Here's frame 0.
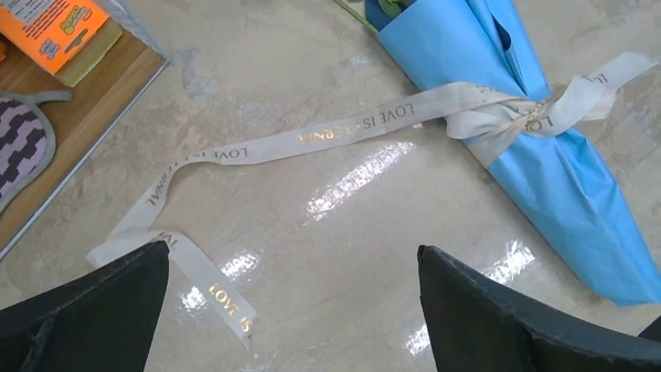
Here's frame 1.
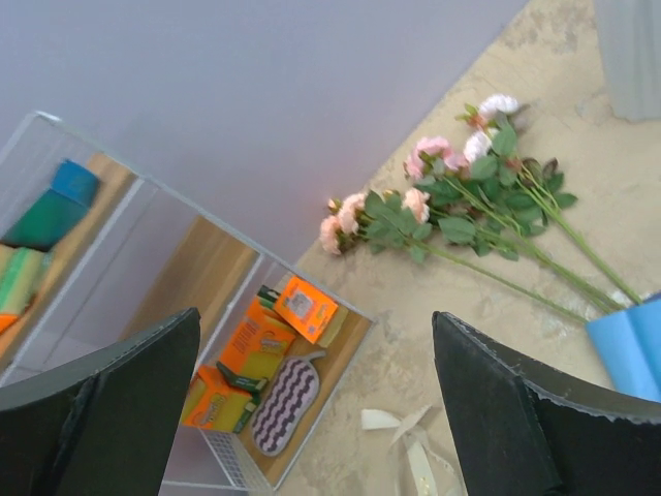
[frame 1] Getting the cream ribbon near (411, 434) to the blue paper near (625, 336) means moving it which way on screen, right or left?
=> right
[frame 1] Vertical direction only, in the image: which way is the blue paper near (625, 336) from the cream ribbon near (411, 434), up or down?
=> up
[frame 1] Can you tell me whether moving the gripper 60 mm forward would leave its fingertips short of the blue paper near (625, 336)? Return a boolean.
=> true
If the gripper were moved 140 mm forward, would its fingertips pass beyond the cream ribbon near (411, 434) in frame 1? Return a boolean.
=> true
